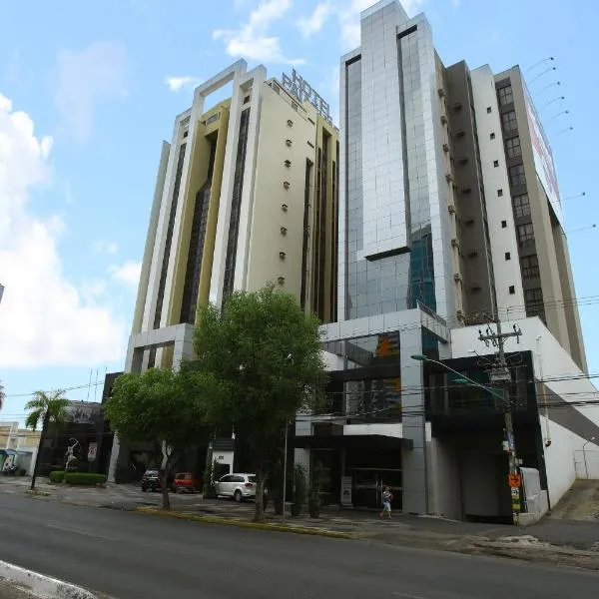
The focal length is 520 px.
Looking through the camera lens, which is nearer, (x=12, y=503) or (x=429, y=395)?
(x=12, y=503)

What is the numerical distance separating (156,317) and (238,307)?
44.7 m

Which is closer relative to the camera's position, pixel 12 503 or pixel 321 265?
pixel 12 503

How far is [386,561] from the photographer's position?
1323cm

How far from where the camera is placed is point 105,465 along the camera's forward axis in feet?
183

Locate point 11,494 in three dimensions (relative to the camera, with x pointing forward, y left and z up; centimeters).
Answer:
(3406, 1900, -1288)

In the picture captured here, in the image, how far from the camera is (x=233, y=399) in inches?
923

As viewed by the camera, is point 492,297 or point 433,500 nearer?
point 433,500

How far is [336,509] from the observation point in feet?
111

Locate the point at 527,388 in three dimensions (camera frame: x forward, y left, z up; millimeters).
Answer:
(31016, -13705, -5368)

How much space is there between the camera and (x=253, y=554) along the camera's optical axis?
42.6 ft

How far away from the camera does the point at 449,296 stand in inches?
1827

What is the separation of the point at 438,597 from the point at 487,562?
245 inches

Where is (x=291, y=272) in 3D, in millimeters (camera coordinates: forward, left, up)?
(65125, 1070, 3463)

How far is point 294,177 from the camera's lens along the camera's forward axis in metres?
69.2

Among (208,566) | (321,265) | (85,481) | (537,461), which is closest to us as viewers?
(208,566)

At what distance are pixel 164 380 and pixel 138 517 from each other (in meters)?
8.49

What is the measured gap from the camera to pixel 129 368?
174ft

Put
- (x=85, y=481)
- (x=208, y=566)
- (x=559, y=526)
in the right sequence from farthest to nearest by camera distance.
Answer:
(x=85, y=481) > (x=559, y=526) > (x=208, y=566)

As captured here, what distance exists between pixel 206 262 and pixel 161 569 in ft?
179

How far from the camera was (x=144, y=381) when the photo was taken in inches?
1164

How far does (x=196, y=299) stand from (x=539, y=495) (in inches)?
1787

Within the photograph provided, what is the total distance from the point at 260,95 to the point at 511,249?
120 ft
